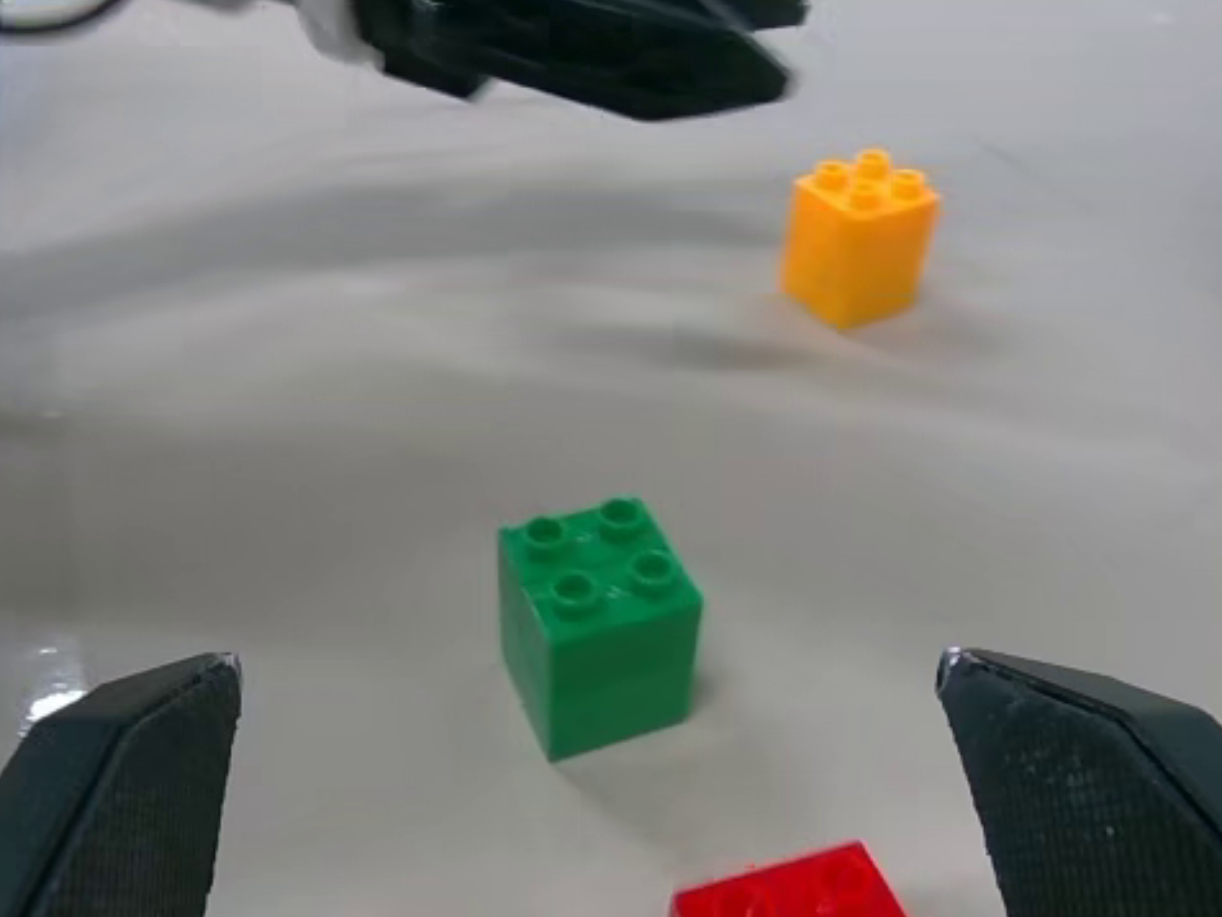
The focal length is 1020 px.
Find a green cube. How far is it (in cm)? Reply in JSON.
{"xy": [596, 594], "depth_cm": 17.9}
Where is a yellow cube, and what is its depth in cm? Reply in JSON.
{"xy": [863, 214], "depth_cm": 28.0}
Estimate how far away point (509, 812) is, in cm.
19.2
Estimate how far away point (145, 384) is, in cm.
29.4
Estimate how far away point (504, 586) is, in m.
0.202
